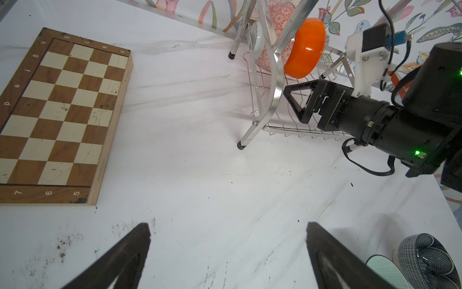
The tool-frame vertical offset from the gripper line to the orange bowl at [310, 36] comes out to 0.114 meters up.
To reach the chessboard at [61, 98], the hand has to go left.
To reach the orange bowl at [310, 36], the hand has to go right.
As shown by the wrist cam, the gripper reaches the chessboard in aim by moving up.
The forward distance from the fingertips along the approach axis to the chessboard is 0.160 meters.
